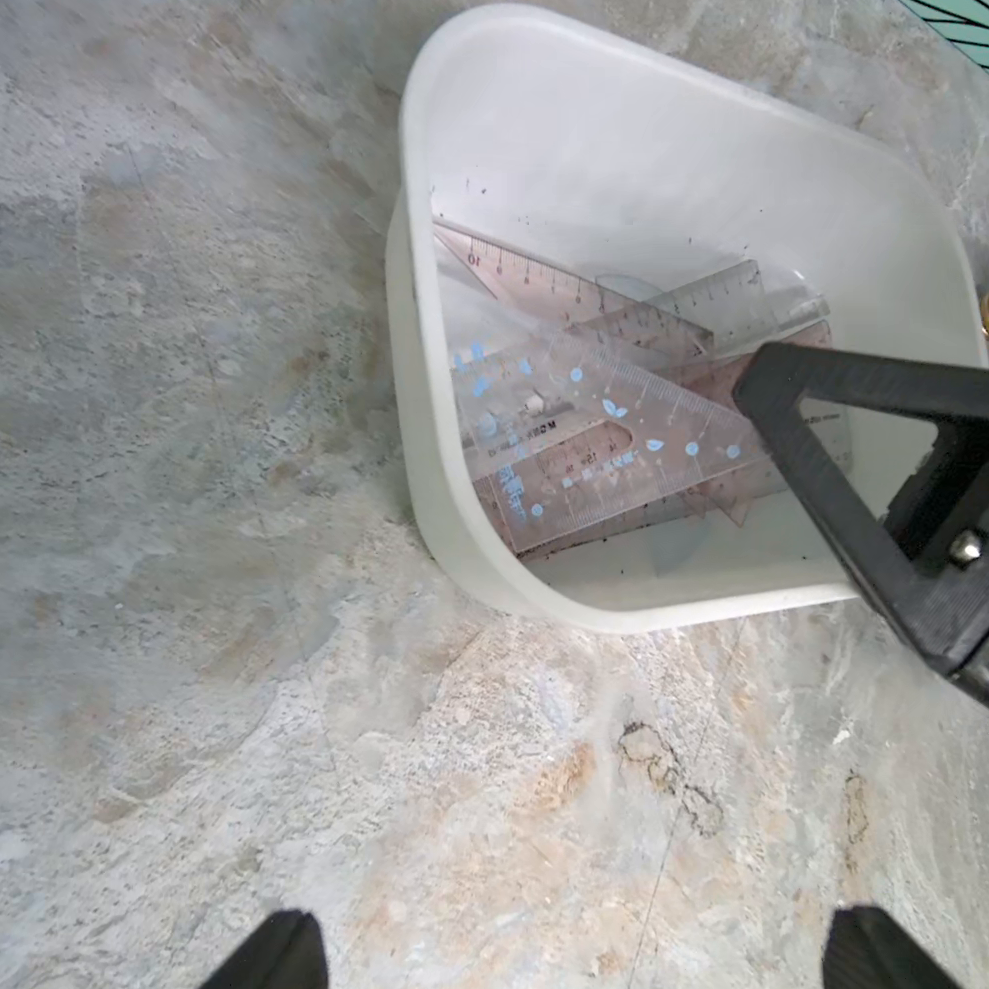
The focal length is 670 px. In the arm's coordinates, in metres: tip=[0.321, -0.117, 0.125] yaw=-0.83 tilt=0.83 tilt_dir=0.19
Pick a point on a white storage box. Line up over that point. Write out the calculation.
White storage box: pixel (579, 146)
Spot straight below the gripper: (375, 828)
Gap right in the picture ≈ 0.045 m
Gap up in the picture ≈ 0.203 m
Picture right, in the arm's axes = (cos(yaw), sin(yaw)) = (cos(-0.83), sin(-0.83)) = (0.675, -0.738)
Picture up, in the arm's axes = (-sin(yaw), cos(yaw)) = (0.738, 0.675)
Move = gap right * picture right + gap up * picture up = 0.045 * (0.675, -0.738) + 0.203 * (0.738, 0.675) = (0.180, 0.104) m
Goal = tip + move = (0.321, -0.117) + (0.180, 0.104) = (0.501, -0.013) m
Distance to move = sqrt(0.180^2 + 0.104^2) = 0.208 m
Lined up before moving (within 0.02 m)? 0.208 >= 0.02, so no
